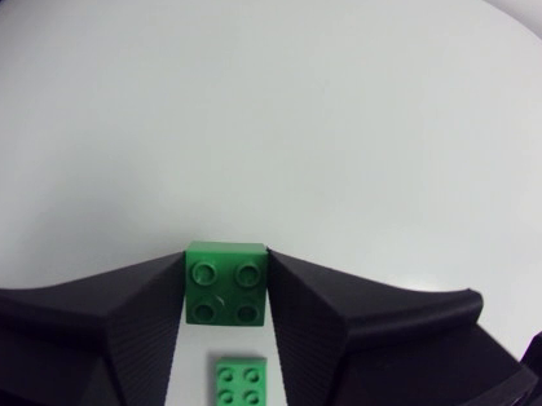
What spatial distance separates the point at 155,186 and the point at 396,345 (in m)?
0.213

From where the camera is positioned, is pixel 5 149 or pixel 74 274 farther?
pixel 5 149

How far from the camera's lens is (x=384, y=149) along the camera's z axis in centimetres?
22.3

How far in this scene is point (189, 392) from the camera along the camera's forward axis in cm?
17.3

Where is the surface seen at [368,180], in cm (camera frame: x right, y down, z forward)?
(7.4, -1.6, 21.6)

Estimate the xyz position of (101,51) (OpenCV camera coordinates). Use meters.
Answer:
(-0.197, -0.180, 0.273)

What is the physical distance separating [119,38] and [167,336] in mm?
343

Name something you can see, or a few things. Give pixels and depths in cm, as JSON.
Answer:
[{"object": "small green brick", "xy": [225, 286], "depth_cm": 10.1}]

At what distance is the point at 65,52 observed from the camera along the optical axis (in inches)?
11.05

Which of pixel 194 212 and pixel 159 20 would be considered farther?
pixel 159 20

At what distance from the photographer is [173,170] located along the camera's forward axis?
0.733ft

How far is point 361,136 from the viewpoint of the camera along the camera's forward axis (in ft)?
0.743

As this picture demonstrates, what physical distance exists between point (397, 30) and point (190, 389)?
388mm

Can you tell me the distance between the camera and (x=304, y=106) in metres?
0.236

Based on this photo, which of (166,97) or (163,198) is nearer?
(163,198)

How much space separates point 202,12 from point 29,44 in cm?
31.1

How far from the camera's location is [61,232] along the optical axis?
0.688 ft

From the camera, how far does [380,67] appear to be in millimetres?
248
